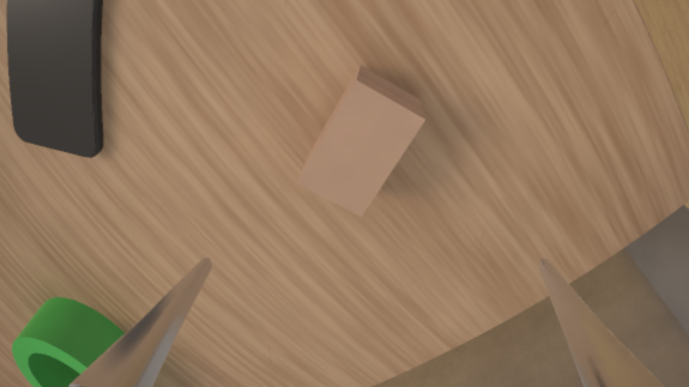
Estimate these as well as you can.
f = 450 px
how far left right up down to get on the roll of tape at (64, 340)
Measure in centimetres. left 22.8 centimeters / down 13.2 centimeters
What side-to-side motion aligns the claw with the block at (362, 141)? Measure in centimetres. left 0.8 centimeters
The phone at (58, 14) closer than 14 centimeters to the fingertips? no
Determine the displacement, expressed in the gripper frame, that brings the fingertips to point (48, 301). Measure in centimetres. left 27.1 centimeters / down 13.1 centimeters / forward 9.0 centimeters
The roll of tape at (64, 340): how far in front of the fingers, along the direction the hand points? Measure in centimetres. 5.6 centimeters
